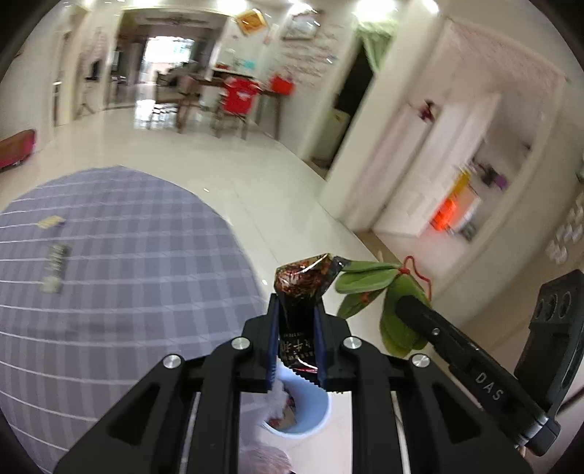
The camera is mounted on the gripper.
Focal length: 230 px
> Work out how far the light blue trash bin at 323,408 is from point 426,233. No need to be exact. It may not be in the frame, in which case answer "null".
Somewhere around 264cm.
> depth from camera for point 163,174
No need to be exact.
Approximately 154cm.
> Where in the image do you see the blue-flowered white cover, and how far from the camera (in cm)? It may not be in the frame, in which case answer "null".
null
> Can you see a dark brown foil snack wrapper? True or false?
True.
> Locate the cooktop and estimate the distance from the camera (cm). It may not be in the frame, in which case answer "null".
null
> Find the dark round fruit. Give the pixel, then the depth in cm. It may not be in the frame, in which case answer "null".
null
> Is point 208,133 more distant from the camera than 100cm? True or false?
True.
